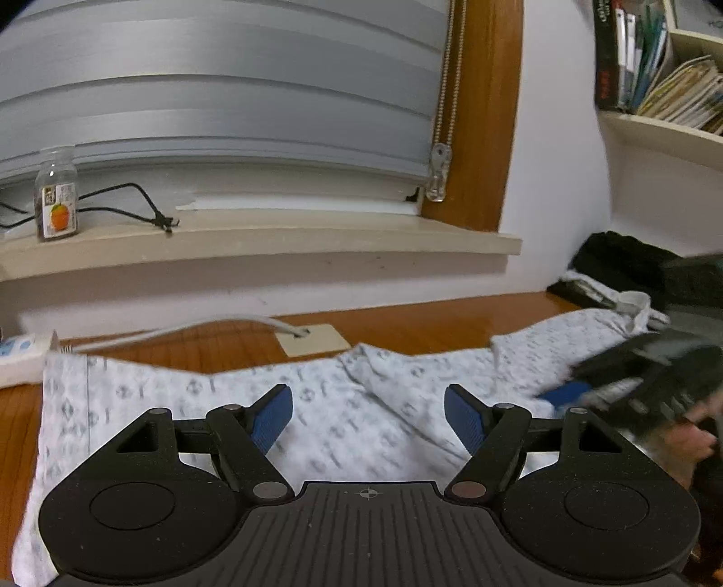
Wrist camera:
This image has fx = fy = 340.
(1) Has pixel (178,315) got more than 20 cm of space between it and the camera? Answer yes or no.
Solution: Yes
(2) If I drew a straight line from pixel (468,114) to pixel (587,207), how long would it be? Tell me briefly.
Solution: Best guess: 45.2 cm.
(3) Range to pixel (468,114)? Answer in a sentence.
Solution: I'd say 42.3 cm.
